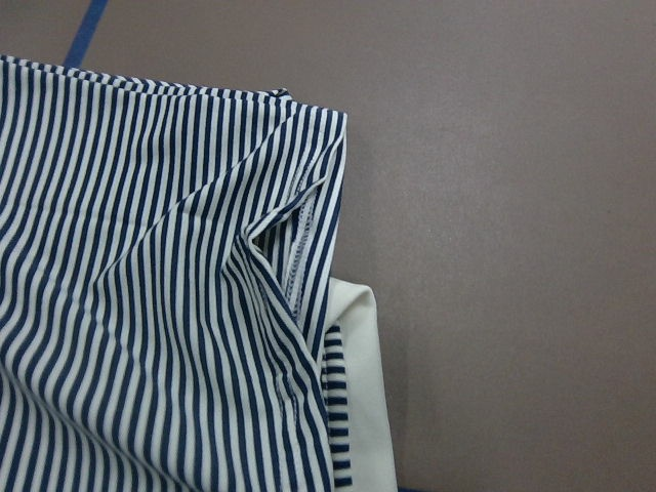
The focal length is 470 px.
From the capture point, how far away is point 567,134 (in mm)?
295

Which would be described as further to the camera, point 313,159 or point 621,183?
point 621,183

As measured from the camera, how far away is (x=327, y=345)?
0.715ft

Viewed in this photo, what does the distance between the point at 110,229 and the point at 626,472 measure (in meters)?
0.274

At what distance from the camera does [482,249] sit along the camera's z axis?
25.9 centimetres

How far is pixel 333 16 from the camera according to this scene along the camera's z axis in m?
0.316

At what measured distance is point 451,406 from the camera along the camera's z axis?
0.742ft

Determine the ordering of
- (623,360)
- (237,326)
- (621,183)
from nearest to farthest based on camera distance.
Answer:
(237,326) < (623,360) < (621,183)

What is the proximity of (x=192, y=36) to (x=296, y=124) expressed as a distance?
10.5 centimetres

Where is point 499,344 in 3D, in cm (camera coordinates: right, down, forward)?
(8.6, 5.1, 23.9)

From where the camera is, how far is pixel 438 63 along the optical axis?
309 millimetres

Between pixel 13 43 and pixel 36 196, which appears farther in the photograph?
pixel 13 43

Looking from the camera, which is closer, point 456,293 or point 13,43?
point 456,293

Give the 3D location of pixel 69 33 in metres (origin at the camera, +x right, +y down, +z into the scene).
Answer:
(-0.161, -0.131, 0.292)

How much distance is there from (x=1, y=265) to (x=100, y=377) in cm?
7.8

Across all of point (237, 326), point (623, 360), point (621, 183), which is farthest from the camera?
point (621, 183)

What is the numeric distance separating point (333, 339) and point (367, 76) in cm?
17.2

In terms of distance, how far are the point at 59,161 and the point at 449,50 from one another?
0.246m

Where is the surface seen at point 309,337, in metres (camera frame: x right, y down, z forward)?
(-0.009, 0.042, 0.214)

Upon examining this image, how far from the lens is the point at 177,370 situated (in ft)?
0.685

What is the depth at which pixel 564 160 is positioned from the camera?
0.287 meters

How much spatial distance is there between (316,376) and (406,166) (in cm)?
13.5

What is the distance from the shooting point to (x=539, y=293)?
252 millimetres
